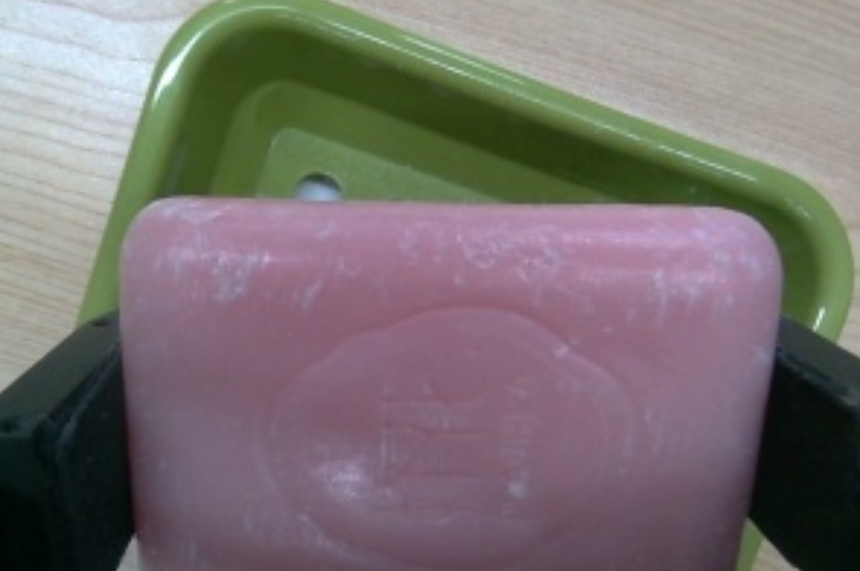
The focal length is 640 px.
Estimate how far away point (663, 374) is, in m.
0.07
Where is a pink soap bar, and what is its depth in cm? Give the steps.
Pixel: (444, 386)
Opposite edges: (129, 409), (762, 409)
Apparent span = 762 - 129 = 633 px
Actual span: about 7.2 cm
Distance from the camera = focal length * actual span / apparent span = 640 * 7.2 / 633 = 7.3 cm
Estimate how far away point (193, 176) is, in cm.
11.5
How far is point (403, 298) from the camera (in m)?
0.07
